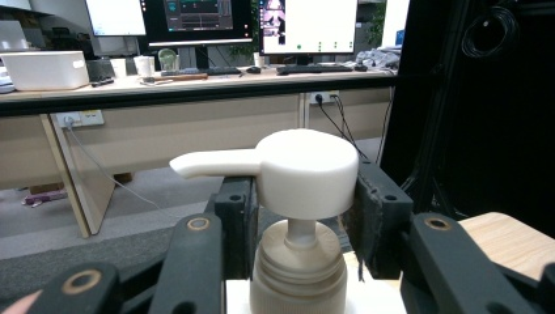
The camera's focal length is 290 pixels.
depth of the spot at (x=436, y=151):
1.29 meters
depth of the spot at (x=224, y=200):
0.08 meters
depth of the spot at (x=152, y=198):
1.84 meters
depth of the spot at (x=330, y=208):
0.09 meters
depth of the spot at (x=105, y=17):
3.55 meters
